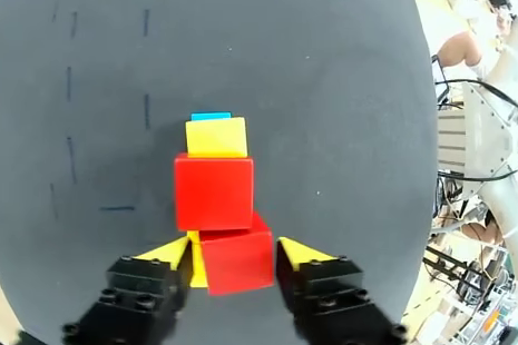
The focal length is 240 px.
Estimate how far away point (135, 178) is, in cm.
20.0
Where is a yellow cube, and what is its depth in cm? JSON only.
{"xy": [212, 138], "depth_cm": 11.9}
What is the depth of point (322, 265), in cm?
8.1
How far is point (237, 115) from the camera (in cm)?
20.8
